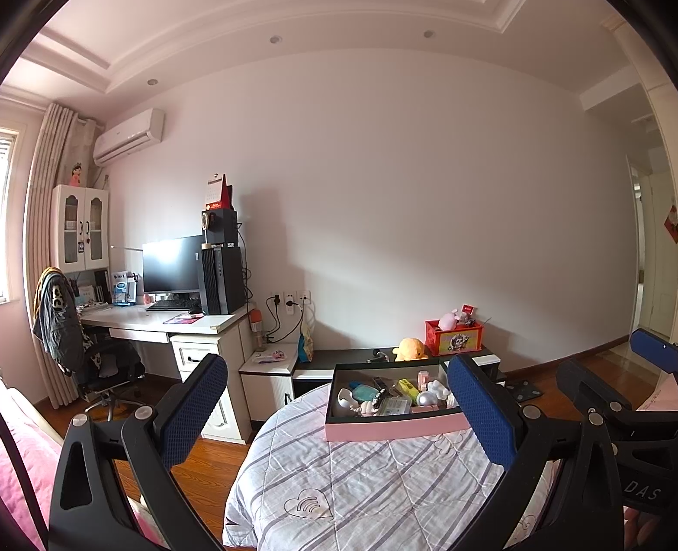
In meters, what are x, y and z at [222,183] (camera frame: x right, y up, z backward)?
(-0.665, 0.526, -1.357)

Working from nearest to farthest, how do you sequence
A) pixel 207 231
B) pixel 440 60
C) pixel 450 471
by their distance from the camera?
pixel 450 471, pixel 207 231, pixel 440 60

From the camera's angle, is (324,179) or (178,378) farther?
(178,378)

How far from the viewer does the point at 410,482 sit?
30.7cm

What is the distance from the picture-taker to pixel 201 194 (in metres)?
1.630

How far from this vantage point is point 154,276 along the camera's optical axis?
1516 millimetres

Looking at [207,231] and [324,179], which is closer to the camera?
[207,231]

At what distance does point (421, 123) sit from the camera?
1.549m

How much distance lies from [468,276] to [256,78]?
82.63 inches

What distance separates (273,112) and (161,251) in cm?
122.2

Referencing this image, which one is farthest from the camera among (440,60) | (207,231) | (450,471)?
(440,60)

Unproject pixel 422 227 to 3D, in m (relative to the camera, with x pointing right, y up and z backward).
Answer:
(0.522, 0.302, -1.604)

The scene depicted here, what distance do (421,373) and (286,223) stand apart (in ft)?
4.251

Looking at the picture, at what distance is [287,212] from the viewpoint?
1.620 metres

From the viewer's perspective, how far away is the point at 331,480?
325mm

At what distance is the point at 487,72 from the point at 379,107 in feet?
3.640

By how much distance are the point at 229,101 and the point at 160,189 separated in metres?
0.848

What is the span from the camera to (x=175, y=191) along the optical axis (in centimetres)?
163.4

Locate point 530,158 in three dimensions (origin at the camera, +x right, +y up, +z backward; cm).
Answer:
(149.2, 91.6, -153.2)

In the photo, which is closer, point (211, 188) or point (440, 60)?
point (211, 188)

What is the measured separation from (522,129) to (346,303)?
76.94 inches

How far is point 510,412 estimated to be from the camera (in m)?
0.067

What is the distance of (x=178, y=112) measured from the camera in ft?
5.170
